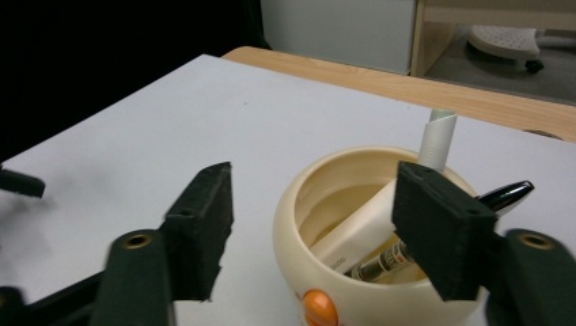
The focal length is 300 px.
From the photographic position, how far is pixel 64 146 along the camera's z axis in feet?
1.403

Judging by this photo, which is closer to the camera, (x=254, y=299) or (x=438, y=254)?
(x=438, y=254)

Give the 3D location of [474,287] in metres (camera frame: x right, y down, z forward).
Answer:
(0.044, 0.029, 0.069)

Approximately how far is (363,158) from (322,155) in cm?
14.7

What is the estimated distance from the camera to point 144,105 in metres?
0.475

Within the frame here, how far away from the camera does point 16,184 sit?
0.312 m

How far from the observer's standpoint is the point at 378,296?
10.9 cm

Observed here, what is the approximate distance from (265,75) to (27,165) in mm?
362

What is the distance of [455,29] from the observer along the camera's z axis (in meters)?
1.717

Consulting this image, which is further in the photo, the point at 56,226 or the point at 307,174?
the point at 56,226

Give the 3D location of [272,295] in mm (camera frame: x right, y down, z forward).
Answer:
(-11, 97, 215)

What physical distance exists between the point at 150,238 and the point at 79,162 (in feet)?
1.330

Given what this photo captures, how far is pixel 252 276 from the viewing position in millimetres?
229

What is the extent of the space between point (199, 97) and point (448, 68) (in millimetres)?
1510

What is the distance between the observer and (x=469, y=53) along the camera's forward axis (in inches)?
63.50

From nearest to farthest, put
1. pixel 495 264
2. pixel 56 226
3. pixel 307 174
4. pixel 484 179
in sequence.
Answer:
pixel 495 264, pixel 307 174, pixel 484 179, pixel 56 226

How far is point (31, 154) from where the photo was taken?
16.80 inches
